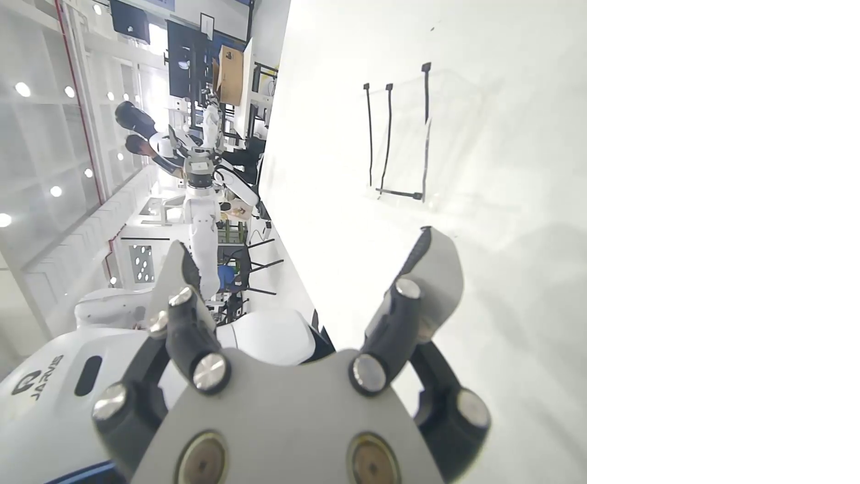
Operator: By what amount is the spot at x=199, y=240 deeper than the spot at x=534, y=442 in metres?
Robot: 0.518 m
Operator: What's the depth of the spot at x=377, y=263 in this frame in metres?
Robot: 0.231 m
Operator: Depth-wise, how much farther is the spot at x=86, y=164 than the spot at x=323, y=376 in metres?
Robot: 4.312 m
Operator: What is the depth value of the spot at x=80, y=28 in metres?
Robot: 3.540 m
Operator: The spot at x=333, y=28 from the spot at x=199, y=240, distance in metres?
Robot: 0.589 m
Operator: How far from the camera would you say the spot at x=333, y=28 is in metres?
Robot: 0.332 m
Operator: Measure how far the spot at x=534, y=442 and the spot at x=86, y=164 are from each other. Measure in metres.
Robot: 6.517 m
